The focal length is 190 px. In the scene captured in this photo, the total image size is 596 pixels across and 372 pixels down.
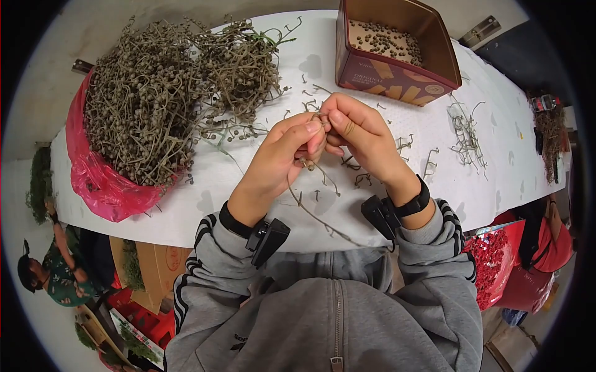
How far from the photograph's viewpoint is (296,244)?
33.3 cm

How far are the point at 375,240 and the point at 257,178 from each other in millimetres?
247

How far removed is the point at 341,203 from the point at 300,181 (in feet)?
0.256

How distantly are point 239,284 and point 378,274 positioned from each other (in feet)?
1.029

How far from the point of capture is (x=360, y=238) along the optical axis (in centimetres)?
31.9

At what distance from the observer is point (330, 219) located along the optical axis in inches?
12.46

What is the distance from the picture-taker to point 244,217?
0.243 metres

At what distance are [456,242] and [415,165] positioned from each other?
0.158 metres

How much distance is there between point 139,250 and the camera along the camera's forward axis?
0.619m

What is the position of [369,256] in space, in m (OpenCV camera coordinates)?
(0.179, 0.153, 0.392)

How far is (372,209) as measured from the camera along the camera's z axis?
0.239 meters

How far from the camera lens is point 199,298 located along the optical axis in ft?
0.725

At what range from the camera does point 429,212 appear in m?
0.221

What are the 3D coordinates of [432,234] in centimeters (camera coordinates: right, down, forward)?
(21.2, 6.8, 22.5)

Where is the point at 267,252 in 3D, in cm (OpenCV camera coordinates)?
(-3.3, 8.5, 24.9)

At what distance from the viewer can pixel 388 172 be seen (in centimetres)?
18.6

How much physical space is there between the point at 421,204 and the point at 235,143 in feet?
1.008

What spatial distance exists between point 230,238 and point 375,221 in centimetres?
20.5
